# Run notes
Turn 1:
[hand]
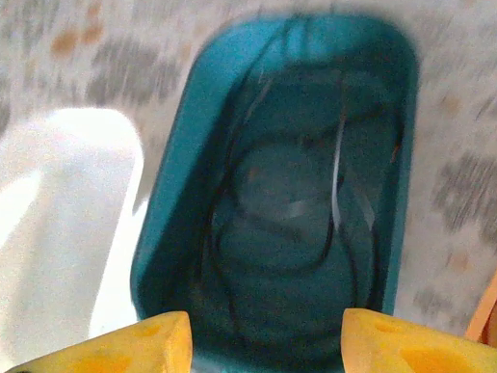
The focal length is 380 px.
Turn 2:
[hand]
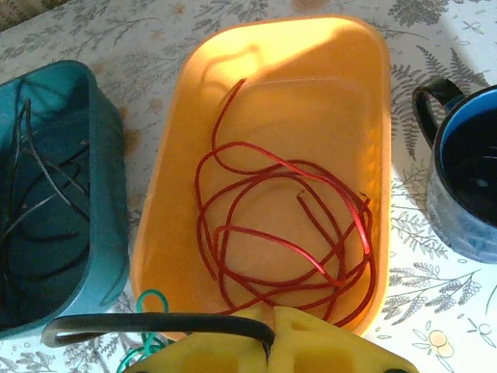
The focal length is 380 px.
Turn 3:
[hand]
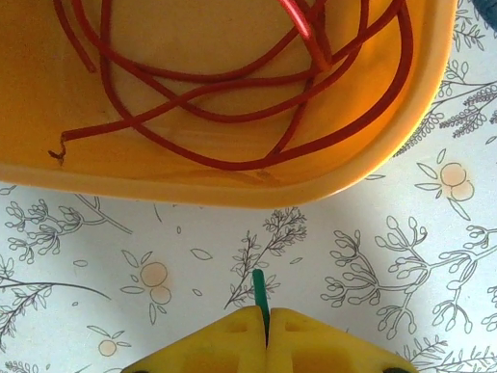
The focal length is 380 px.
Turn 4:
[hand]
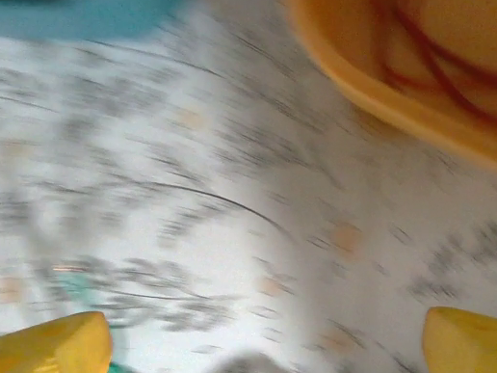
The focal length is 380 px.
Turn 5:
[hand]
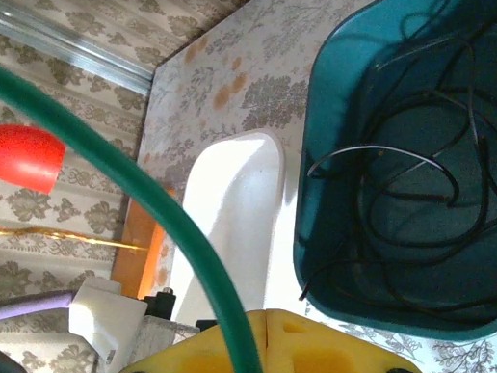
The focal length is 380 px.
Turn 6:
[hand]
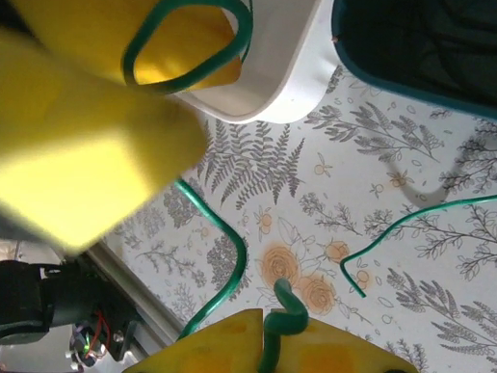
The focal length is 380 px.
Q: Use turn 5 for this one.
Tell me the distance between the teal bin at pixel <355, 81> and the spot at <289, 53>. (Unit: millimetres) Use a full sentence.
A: The 3D distance between the teal bin at pixel <355, 81> and the spot at <289, 53> comes to 149 millimeters.
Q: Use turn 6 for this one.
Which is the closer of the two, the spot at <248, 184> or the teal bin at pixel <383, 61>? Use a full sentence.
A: From the camera's viewpoint, the closer of the spot at <248, 184> and the teal bin at pixel <383, 61> is the teal bin at pixel <383, 61>.
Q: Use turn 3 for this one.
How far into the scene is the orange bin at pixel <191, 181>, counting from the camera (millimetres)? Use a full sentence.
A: Relative to the camera, the orange bin at pixel <191, 181> sits at a depth of 111 millimeters.
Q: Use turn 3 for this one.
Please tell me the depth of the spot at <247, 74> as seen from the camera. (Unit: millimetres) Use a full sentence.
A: The spot at <247, 74> is at a depth of 160 millimeters.
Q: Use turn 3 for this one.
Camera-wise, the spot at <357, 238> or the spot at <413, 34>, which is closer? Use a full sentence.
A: Measured from the camera, the closer of the spot at <357, 238> and the spot at <413, 34> is the spot at <413, 34>.
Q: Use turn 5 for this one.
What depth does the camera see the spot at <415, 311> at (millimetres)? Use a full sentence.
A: Looking through the camera, the spot at <415, 311> is about 252 millimeters away.
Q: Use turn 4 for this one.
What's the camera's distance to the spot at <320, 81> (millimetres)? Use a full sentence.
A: Relative to the camera, the spot at <320, 81> sits at a depth of 172 millimeters.
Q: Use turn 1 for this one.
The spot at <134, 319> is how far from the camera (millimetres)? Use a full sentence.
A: Looking through the camera, the spot at <134, 319> is about 309 millimeters away.
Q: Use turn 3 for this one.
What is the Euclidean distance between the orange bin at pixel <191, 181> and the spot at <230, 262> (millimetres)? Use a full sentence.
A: The estimated distance from the spot at <230, 262> to the orange bin at pixel <191, 181> is 68 millimeters.
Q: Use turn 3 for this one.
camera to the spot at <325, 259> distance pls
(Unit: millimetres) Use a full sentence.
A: The distance between the lens and the spot at <325, 259> is 164 millimeters.
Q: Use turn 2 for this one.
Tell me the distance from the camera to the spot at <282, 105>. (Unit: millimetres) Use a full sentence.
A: The z-distance from the camera to the spot at <282, 105> is 340 millimeters.
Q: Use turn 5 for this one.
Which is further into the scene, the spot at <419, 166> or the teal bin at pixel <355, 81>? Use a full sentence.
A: Out of the spot at <419, 166> and the teal bin at pixel <355, 81>, the one further from the camera is the teal bin at pixel <355, 81>.
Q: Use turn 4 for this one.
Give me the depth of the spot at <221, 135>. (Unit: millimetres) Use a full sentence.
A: The image puts the spot at <221, 135> at a depth of 181 millimeters.
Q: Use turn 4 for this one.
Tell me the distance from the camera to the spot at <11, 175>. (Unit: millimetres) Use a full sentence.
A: The distance between the lens and the spot at <11, 175> is 202 millimeters.
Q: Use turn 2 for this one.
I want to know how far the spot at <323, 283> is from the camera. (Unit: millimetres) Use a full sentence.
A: Along the camera's viewing axis, the spot at <323, 283> is 269 millimeters out.
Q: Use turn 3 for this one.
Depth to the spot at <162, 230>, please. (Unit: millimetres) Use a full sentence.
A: The spot at <162, 230> is at a depth of 172 millimeters.
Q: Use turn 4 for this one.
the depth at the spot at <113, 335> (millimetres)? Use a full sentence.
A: The spot at <113, 335> lies at roughly 190 millimeters from the camera.
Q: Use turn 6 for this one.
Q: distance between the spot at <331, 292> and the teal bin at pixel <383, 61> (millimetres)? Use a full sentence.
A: The distance of the spot at <331, 292> from the teal bin at pixel <383, 61> is about 169 millimeters.
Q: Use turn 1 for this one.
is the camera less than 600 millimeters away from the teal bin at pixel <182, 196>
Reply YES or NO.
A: YES
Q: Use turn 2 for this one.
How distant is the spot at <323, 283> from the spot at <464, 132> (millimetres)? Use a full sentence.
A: A string stretched from the spot at <464, 132> to the spot at <323, 283> would measure 137 millimeters.
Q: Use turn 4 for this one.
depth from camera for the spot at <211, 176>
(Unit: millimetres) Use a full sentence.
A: The distance from the camera to the spot at <211, 176> is 181 millimeters.
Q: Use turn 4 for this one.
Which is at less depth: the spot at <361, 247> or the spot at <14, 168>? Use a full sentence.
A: Checking the spot at <361, 247> against the spot at <14, 168>, the one with less depth is the spot at <361, 247>.
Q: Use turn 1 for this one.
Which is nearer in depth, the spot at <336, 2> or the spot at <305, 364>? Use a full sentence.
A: The spot at <336, 2> and the spot at <305, 364> differ in depth, and the closer of them is the spot at <305, 364>.
